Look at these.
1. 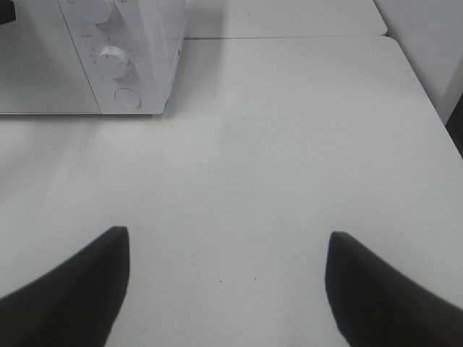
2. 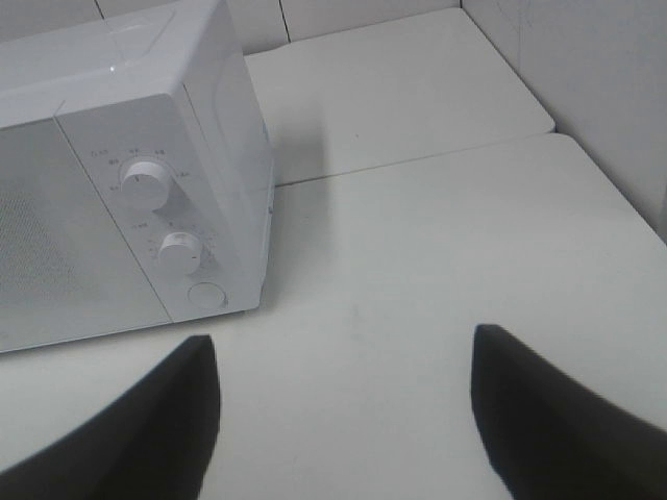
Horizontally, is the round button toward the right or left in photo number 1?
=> left
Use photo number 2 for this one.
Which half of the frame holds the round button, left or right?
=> left
